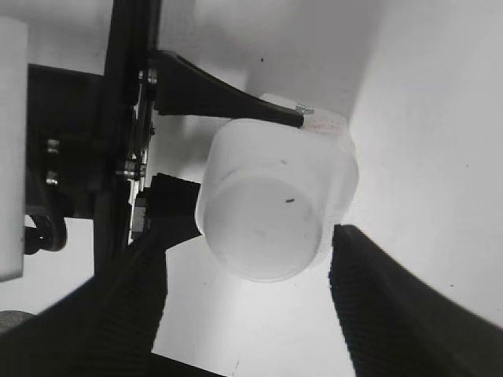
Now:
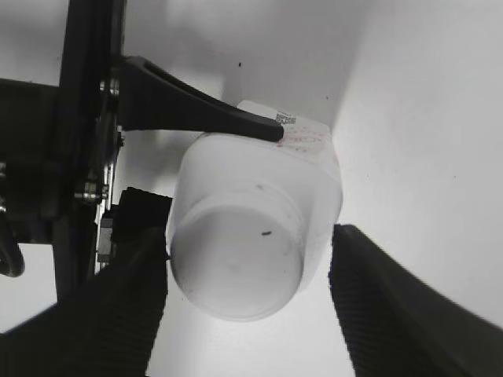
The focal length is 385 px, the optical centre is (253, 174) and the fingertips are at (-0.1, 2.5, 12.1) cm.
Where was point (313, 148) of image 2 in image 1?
[332, 133]
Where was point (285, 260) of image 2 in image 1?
[306, 225]
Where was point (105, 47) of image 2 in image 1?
[143, 42]
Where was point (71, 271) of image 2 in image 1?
[108, 244]
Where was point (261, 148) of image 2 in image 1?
[284, 129]
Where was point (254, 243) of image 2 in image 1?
[278, 210]
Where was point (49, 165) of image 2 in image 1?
[95, 143]
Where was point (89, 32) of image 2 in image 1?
[132, 27]
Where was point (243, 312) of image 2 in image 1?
[267, 273]
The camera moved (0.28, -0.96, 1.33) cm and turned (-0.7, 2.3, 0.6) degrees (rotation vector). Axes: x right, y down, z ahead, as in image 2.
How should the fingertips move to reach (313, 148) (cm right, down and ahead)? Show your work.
Same point in image 1: (332, 133)
Lens distortion: small
Corrected for the turn = (332, 133) rotated by (0.7, -2.3, -0.6) degrees = (316, 128)
Disparity in y = 128 - 148 = -20 px
Pixels from centre = 128 - 174 = -46 px
Depth = (focal length * move down - pixels from centre * move ahead) / disparity = (385 * (-0.96) - (-46) * 1.33) / (-20) = (-369.6 - (-61.18)) / (-20) = -308.42 / (-20) = 15.4 cm
Right of the camera = (x - centre x) * depth / focal length = (313 - 253) * 15.4 / 385 = 2.4 cm
Down from the camera = (y - centre y) * depth / focal length = (148 - 174) * 15.4 / 385 = -1.0 cm
From the fingertips = (right, down, depth) - fingertips = (2.4, -1.0, 15.4) - (-0.1, 2.5, 12.1) = (2.5, -3.5, 3.3) cm
Between the fingers? no
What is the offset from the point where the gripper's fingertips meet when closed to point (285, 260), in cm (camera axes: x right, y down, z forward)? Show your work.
Same point in image 1: (306, 225)
Lens distortion: small
Corrected for the turn = (306, 225) rotated by (0.7, -2.3, -0.6) degrees = (291, 220)
Disparity in y = 220 - 260 = -40 px
Pixels from centre = 220 - 174 = 46 px
Depth = (focal length * move down - pixels from centre * move ahead) / disparity = (385 * (-0.96) - 46 * 1.33) / (-40) = (-369.6 - 61.18) / (-40) = -430.78 / (-40) = 10.8 cm
Right of the camera = (x - centre x) * depth / focal length = (285 - 253) * 10.8 / 385 = 0.9 cm
Down from the camera = (y - centre y) * depth / focal length = (260 - 174) * 10.8 / 385 = 2.4 cm
From the fingertips = (right, down, depth) - fingertips = (0.9, 2.4, 10.8) - (-0.1, 2.5, 12.1) = (1.0, -0.1, -1.3) cm
Between the fingers? yes
